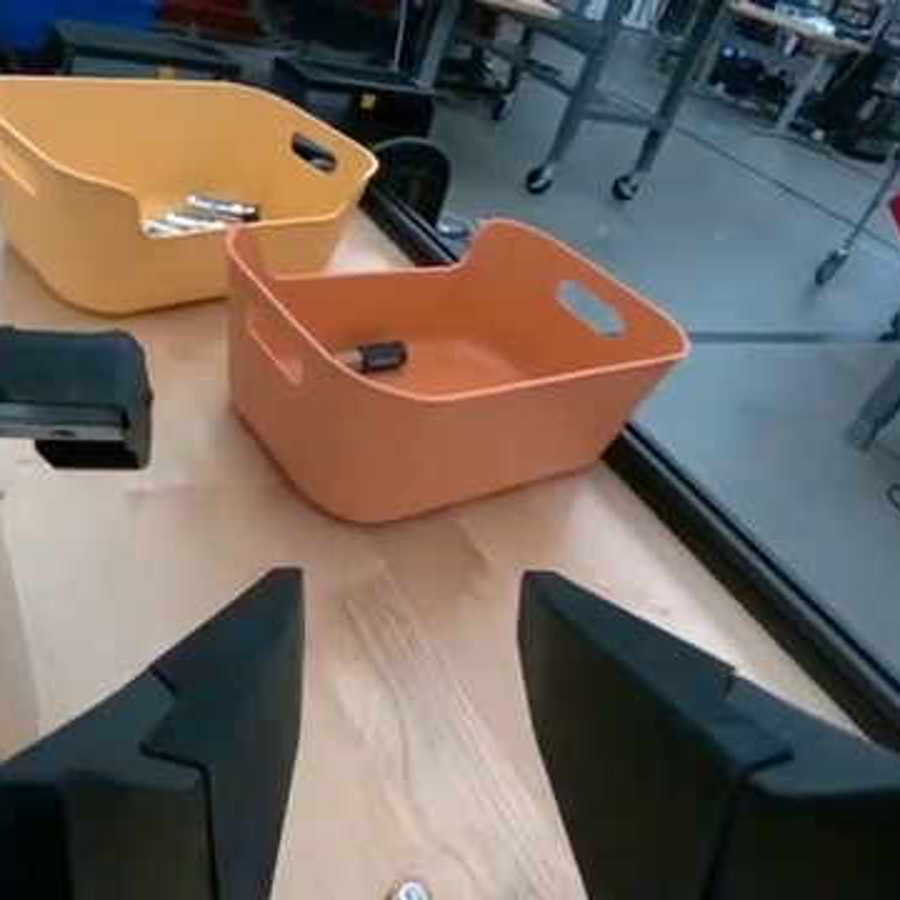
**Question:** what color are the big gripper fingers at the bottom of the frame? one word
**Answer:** Black

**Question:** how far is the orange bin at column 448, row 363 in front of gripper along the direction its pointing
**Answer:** 36.3 cm

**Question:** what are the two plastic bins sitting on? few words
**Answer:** a light wooden tabletop

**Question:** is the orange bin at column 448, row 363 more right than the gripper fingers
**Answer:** Yes

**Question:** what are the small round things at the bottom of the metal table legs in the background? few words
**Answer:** caster wheels

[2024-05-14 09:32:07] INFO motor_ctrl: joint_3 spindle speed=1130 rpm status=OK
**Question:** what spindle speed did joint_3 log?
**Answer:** The log shows a joint_3 spindle speed of 1130 rpm.

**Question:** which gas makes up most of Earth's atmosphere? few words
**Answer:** nitrogen, about 78%

